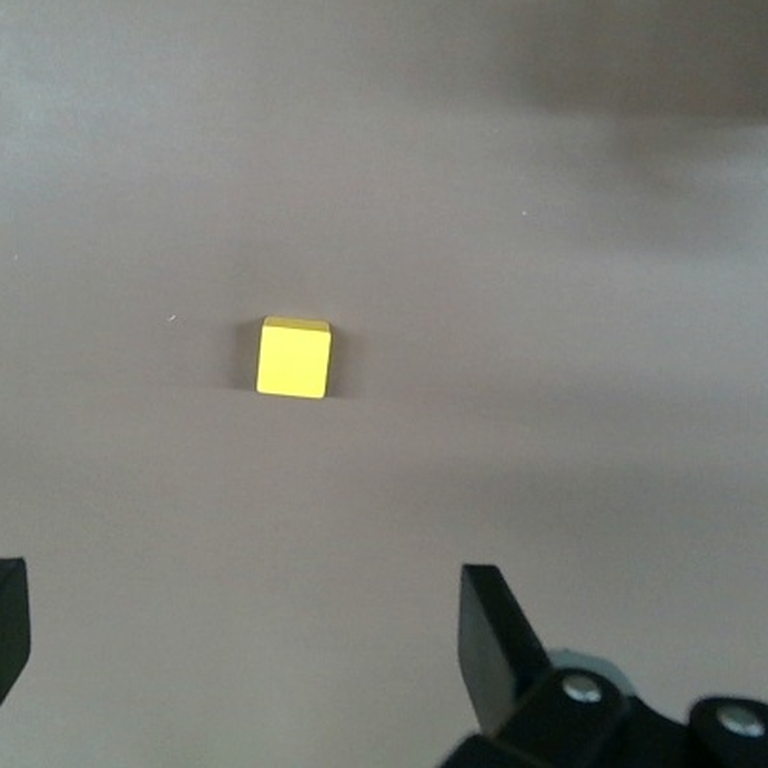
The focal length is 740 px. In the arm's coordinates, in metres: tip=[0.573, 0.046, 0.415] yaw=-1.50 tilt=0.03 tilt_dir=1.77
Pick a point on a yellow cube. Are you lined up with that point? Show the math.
Yellow cube: pixel (291, 367)
Where the gripper would land: (292, 335)
Gap right in the image ≈ -0.001 m
Gap up in the image ≈ -0.023 m
Image right, in the arm's axes = (cos(yaw), sin(yaw)) = (cos(-1.50), sin(-1.50)) = (0.071, -0.997)
Image up, in the arm's axes = (-sin(yaw), cos(yaw)) = (0.997, 0.071)
Move = gap right × image right + gap up × image up = -0.001 × (0.071, -0.997) + (-0.023) × (0.997, 0.071) = (-0.023, -0.001) m
Goal = tip + move = (0.573, 0.046) + (-0.023, -0.001) = (0.550, 0.045) m
Distance to move = √((-0.023)² + (-0.001)²) = 0.023 m
Lined up (within 0.02 m)? 0.023 ≥ 0.02, so no
